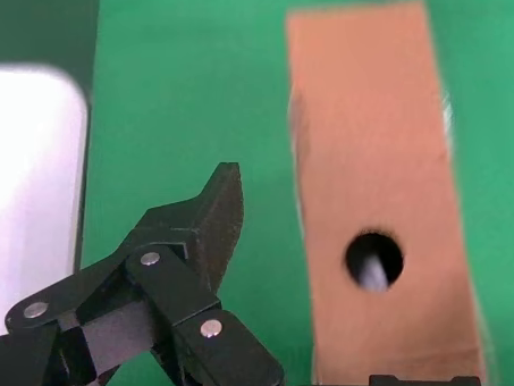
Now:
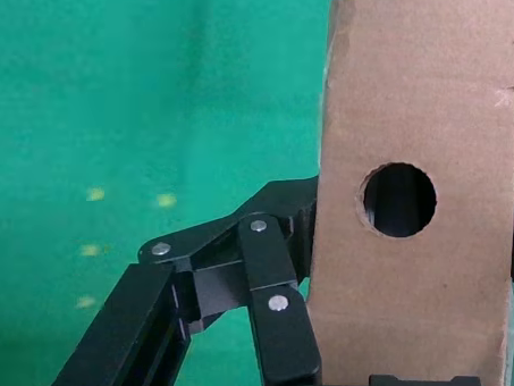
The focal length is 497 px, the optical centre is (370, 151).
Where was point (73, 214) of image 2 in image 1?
[287, 187]
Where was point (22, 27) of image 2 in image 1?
out of view
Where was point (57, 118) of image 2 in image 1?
[244, 73]
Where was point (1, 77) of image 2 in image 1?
[176, 38]
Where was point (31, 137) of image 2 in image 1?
[221, 102]
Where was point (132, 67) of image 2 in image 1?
out of view
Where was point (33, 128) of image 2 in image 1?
[221, 91]
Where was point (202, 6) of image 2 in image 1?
out of view
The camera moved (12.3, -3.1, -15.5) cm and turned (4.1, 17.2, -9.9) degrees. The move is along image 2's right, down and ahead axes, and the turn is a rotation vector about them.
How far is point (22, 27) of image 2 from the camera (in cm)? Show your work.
In image 1: out of view, so can't triangulate
Estimated depth ≈ 56.3 cm
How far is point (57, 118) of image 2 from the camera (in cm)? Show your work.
In image 1: (244, 73)
Lens distortion: small
Corrected for the turn = (244, 73) rotated by (-4.1, -17.2, 9.9) degrees = (85, 65)
Parallax in y = 65 - 118 = -53 px
Pixels from centre = 65 - 151 = -86 px
Depth = (focal length * move down - pixels from centre * move ahead) / parallax = (497 * (-3.1) - (-86) * (-15.5)) / (-53) = (-1540.7 - 1333) / (-53) = -2873.7 / (-53) = 54.2 cm
